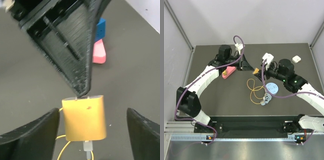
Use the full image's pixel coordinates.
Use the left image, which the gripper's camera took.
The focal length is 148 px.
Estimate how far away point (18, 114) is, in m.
0.399
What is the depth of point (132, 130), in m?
0.127
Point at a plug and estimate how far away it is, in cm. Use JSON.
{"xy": [84, 117], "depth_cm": 14.2}
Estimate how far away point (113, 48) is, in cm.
54.2
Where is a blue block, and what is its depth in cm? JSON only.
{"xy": [100, 27], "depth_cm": 45.7}
